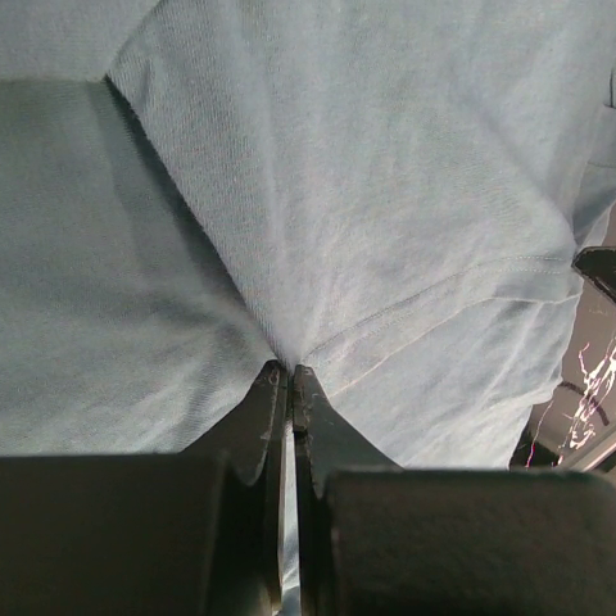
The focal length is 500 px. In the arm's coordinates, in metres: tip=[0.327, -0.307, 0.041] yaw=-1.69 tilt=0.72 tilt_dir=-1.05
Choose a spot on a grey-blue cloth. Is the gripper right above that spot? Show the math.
Grey-blue cloth: at (363, 186)
Going straight down, the gripper lands at: (247, 340)
Gap right in the picture ≈ 0.046 m
Gap up in the picture ≈ 0.047 m
Picture right, in the arm's axes = (cos(yaw), sin(yaw)) = (cos(-1.69), sin(-1.69)) = (-0.119, -0.993)
Picture up, in the arm's axes = (-sin(yaw), cos(yaw)) = (0.993, -0.119)
Move = gap right × picture right + gap up × picture up = 0.046 × (-0.119, -0.993) + 0.047 × (0.993, -0.119) = (0.041, -0.051) m
Target = tip + move = (0.327, -0.307) + (0.041, -0.051) = (0.368, -0.358) m
Length of the move = √(0.041² + (-0.051)²) = 0.065 m
Lined up (within 0.02 m)? 0.065 ≥ 0.02, so no
